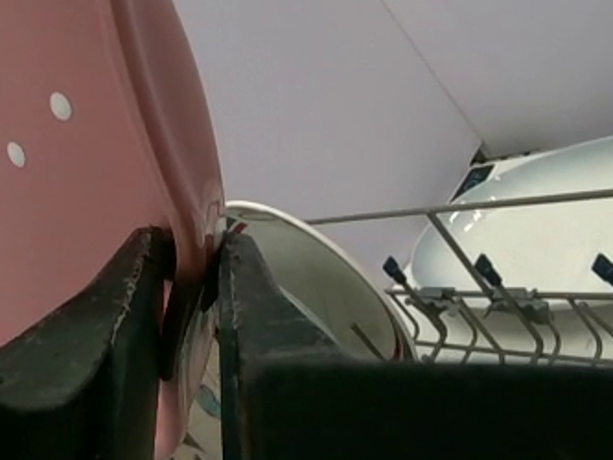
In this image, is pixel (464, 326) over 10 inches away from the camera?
yes
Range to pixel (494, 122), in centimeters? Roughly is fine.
about 85 centimeters
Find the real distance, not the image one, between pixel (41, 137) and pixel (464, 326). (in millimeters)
about 494 millimeters
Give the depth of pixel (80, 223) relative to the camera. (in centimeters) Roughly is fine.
about 17 centimeters
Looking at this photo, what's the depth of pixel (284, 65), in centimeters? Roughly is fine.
about 71 centimeters
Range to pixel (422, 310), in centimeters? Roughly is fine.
about 57 centimeters
